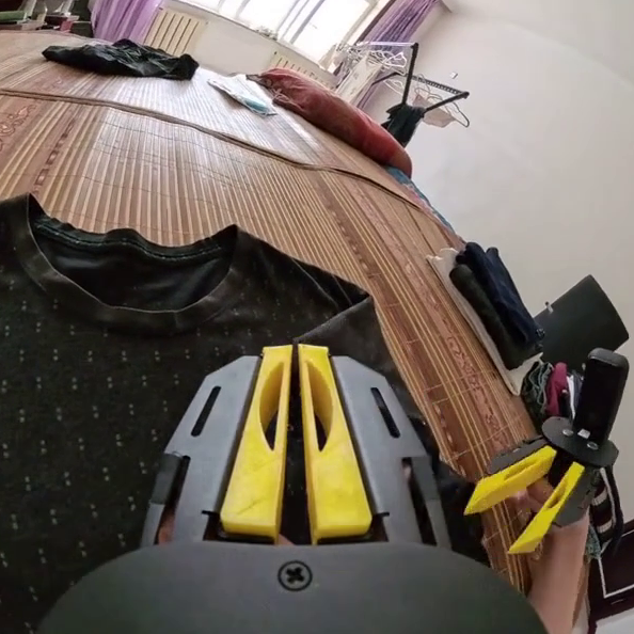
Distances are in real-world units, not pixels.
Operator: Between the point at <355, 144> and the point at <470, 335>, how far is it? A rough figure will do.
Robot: about 860 millimeters
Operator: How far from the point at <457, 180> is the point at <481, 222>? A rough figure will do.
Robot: about 505 millimeters
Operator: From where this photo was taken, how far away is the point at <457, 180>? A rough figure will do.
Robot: about 2611 millimeters
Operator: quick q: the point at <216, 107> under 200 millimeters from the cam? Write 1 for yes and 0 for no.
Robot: 0
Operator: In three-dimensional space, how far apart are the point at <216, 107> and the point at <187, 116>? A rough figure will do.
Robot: about 182 millimeters
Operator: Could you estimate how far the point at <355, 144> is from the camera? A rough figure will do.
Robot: about 1030 millimeters
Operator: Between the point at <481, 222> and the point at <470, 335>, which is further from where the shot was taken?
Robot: the point at <481, 222>
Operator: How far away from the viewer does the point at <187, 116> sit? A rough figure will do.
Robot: about 462 millimeters
